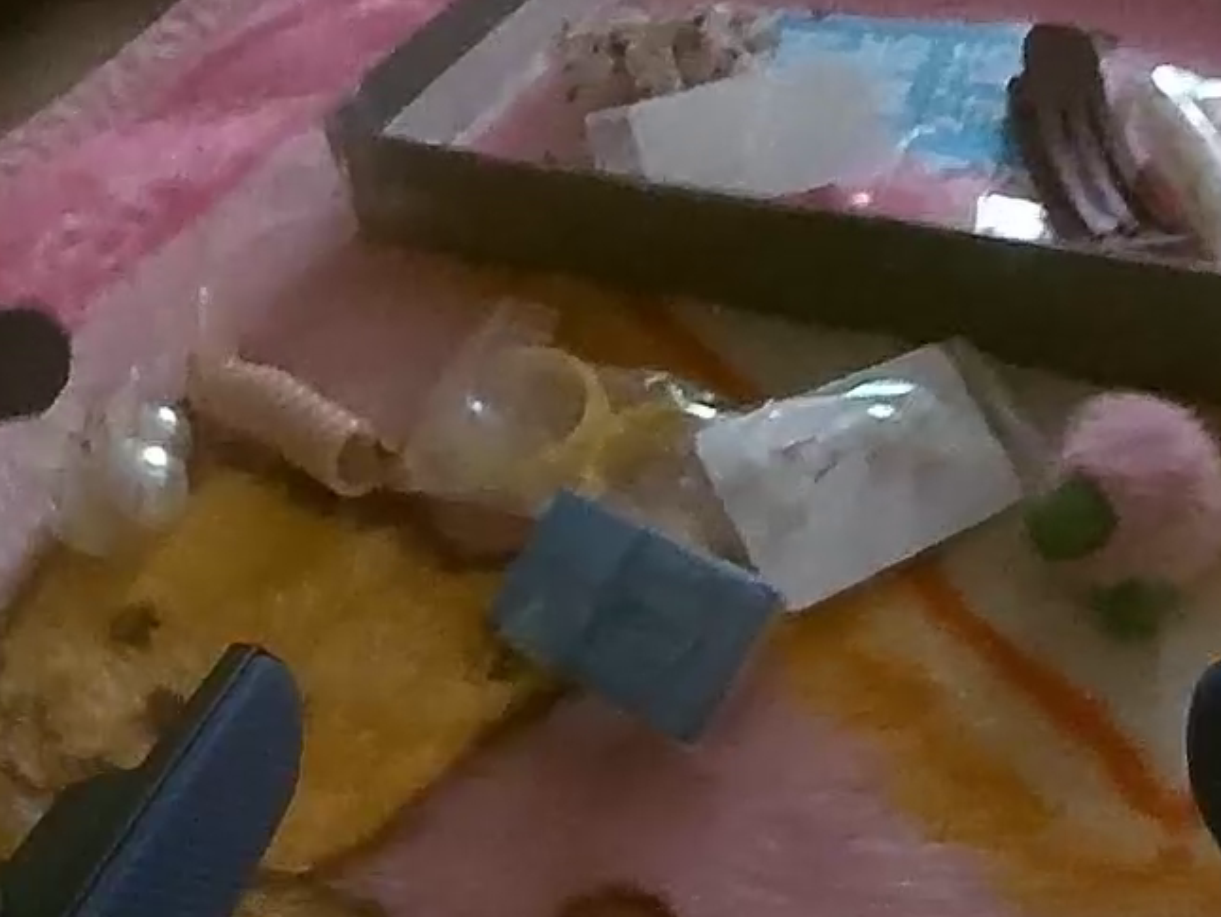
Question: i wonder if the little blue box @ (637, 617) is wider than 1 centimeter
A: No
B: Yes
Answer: B

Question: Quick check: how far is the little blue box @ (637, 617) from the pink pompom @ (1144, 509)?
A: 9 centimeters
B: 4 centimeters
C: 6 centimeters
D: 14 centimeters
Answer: A

